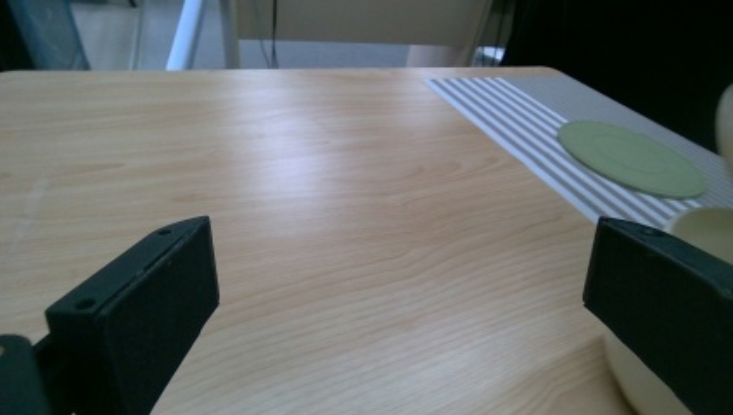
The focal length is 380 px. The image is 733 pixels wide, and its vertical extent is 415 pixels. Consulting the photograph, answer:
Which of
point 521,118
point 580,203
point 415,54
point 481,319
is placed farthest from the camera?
point 415,54

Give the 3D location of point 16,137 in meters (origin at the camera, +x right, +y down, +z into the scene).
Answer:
(-0.285, -0.057, 0.304)

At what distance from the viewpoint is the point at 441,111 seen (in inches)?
18.23

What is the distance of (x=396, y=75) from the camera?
53.2 centimetres

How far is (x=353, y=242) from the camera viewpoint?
0.270 m

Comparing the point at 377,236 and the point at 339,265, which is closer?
the point at 339,265

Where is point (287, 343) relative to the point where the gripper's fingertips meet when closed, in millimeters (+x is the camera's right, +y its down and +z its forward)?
(-53, 67, 92)

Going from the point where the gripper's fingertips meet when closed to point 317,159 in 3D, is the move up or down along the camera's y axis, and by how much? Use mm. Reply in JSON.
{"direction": "up", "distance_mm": 51}

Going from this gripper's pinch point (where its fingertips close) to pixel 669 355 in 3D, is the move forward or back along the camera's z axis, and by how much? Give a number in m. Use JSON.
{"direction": "back", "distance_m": 0.048}

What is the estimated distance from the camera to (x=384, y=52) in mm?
2673

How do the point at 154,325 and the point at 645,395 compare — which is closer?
the point at 154,325

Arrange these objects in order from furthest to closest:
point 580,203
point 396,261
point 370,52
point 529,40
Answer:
1. point 370,52
2. point 529,40
3. point 580,203
4. point 396,261

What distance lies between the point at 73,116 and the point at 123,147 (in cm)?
7.3

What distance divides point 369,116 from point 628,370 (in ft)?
1.068

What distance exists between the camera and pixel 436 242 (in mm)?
283

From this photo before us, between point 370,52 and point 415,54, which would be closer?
point 415,54

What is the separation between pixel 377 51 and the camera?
8.776 feet

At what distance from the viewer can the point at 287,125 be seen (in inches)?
15.07

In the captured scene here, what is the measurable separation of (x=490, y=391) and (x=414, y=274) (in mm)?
84

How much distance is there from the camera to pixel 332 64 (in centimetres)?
233.8

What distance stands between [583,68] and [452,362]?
1388mm

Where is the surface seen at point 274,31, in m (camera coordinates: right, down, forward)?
(-0.366, -0.694, 1.475)

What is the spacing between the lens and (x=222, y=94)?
414mm

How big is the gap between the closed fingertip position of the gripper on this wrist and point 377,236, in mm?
166

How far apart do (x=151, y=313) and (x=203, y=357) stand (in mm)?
149

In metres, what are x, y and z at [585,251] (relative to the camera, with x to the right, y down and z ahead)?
(0.176, 0.035, 0.300)

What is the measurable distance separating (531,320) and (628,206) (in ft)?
0.663
